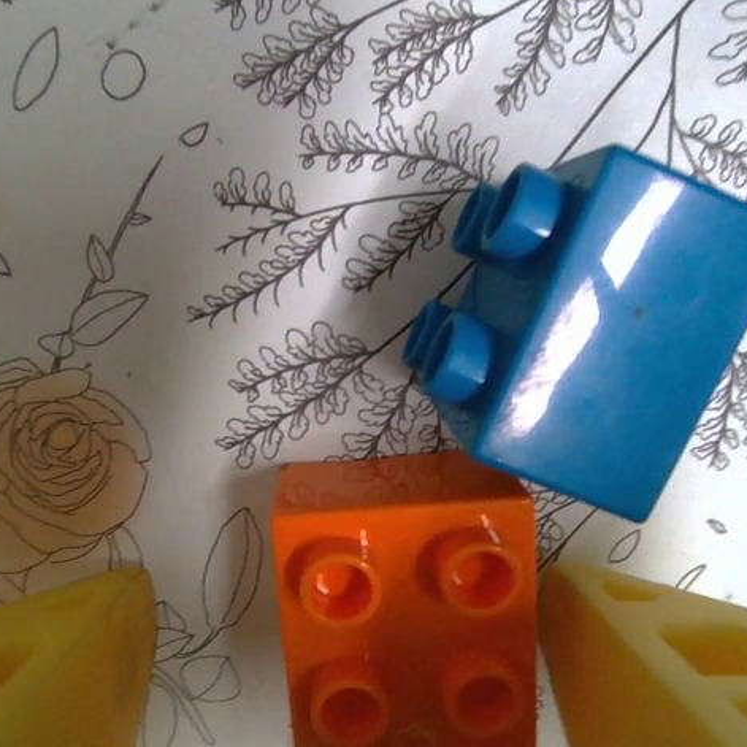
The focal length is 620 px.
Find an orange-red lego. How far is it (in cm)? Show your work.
Location: (403, 606)
Opposite edges: (278, 598), (536, 598)
Size in pixels = 536 − 278 = 258 px
Actual size ≈ 3.2 cm
Distance from the camera = focal length × actual size ÷ size in pixels = 620 × 3.2 ÷ 258 = 7.7 cm
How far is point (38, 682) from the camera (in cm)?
6.1
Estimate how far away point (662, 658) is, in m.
0.06
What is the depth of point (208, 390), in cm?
8.8
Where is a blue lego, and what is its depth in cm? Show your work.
Location: (617, 325)
Opposite edges: (516, 474), (657, 162)
Size in pixels = √((657 − 516)² + (474 − 162)²) = 342 px
Actual size ≈ 3.1 cm
Distance from the camera = focal length × actual size ÷ size in pixels = 620 × 3.1 ÷ 342 = 5.6 cm
